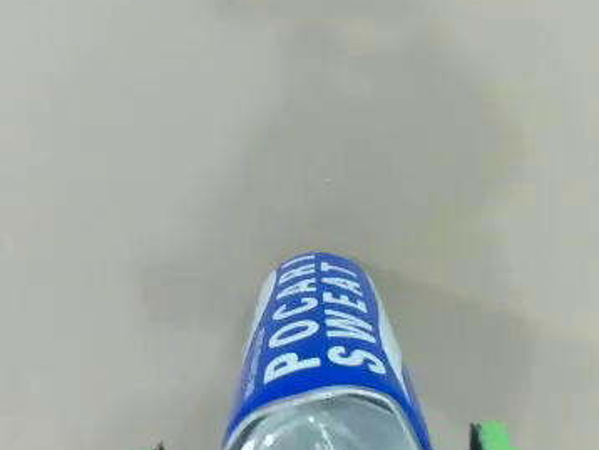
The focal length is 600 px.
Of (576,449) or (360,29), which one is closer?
(360,29)

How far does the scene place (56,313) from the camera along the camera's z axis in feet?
0.85

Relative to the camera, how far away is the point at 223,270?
25.7 cm

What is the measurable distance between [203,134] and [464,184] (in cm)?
11.1

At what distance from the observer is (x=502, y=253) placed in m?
0.26

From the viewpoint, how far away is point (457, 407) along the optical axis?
268 millimetres

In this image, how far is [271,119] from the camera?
0.804 feet

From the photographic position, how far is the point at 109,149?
24.8 cm

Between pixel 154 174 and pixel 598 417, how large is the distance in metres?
0.24

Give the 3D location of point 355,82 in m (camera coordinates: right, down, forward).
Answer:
(0.023, -0.058, 0.242)

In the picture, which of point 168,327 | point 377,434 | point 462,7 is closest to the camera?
point 377,434

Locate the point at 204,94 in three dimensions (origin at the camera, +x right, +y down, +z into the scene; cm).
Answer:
(-3.9, -5.4, 24.3)

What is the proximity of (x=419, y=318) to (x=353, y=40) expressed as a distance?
12.2 cm

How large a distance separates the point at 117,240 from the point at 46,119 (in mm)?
62

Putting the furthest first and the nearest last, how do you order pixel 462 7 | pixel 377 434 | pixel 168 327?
pixel 168 327 > pixel 462 7 > pixel 377 434

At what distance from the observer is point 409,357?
26.3 centimetres

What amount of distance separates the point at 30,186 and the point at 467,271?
19.6 centimetres

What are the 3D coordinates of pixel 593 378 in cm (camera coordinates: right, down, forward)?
(14.4, 7.3, 26.5)

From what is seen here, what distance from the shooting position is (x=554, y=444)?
0.27m

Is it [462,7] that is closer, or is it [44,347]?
[462,7]

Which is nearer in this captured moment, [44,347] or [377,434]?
[377,434]

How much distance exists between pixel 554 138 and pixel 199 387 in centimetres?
19.4

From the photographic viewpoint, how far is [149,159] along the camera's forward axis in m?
0.25
